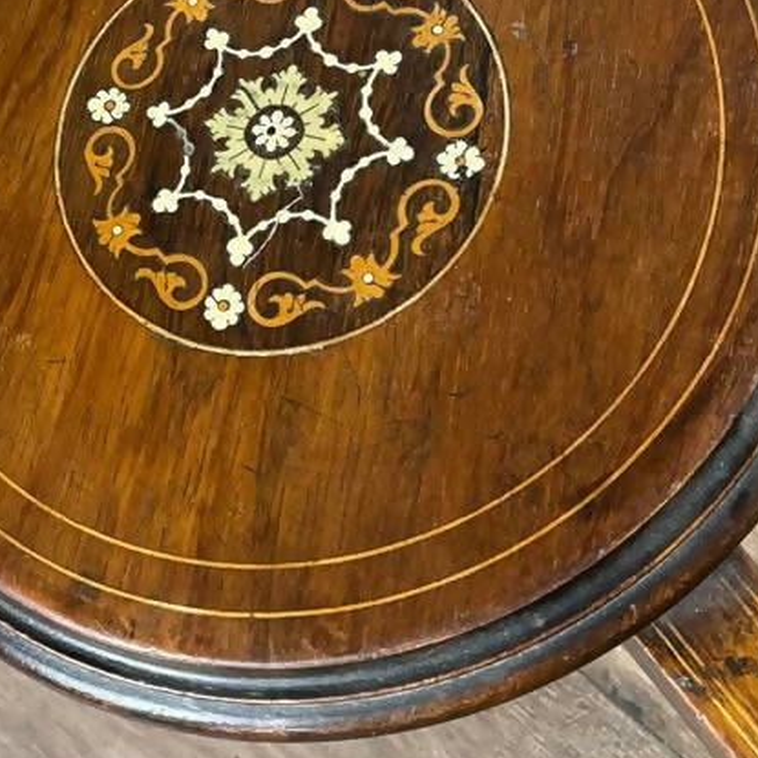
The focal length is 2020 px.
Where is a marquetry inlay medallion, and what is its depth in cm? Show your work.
Pixel: (284, 141)
Edges: (83, 254), (484, 24)
Span in the image = √((484 - 83)² + (254 - 24)²) = 462 px
True span ≈ 11.0 cm
Distance from the camera = focal length · true span / span in the image = 2020 · 11.0 / 462 = 48.1 cm
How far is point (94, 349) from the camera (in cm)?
46.8
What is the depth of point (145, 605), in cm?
44.0
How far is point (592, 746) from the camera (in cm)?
60.1
